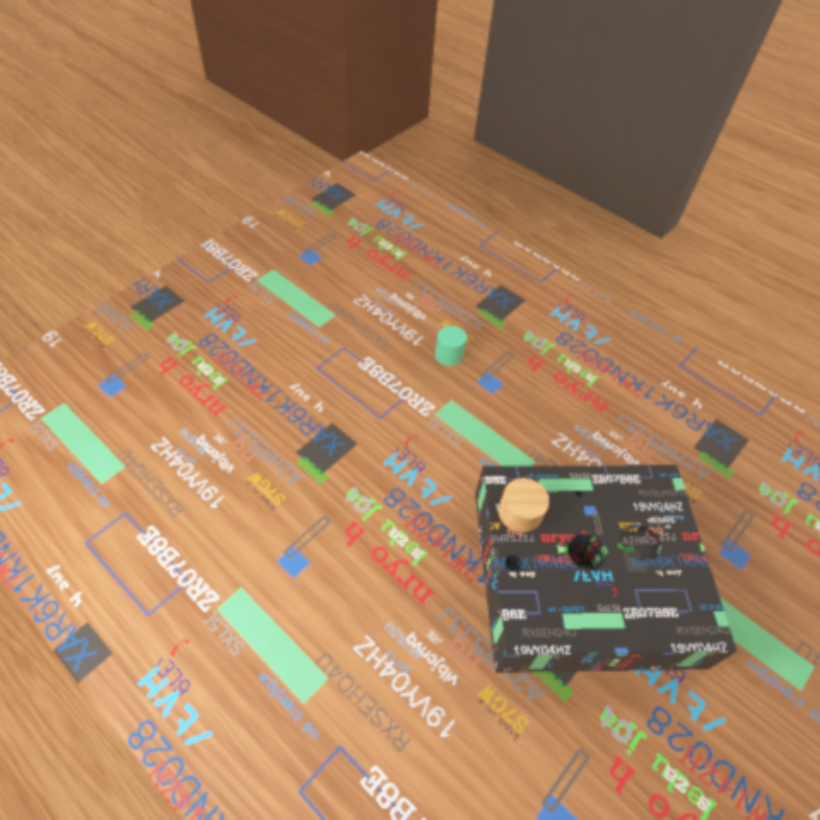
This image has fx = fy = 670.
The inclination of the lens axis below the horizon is 54 deg.
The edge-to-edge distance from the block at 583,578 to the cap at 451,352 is 16 centimeters.
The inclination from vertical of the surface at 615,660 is 1 deg.
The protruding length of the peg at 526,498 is 3 centimeters.
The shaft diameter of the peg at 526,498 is 4 centimeters.
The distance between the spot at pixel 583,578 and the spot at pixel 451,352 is 29 centimeters.
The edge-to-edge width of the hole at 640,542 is 3 centimeters.
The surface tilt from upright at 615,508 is 90 deg.
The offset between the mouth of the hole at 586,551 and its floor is 4 centimeters.
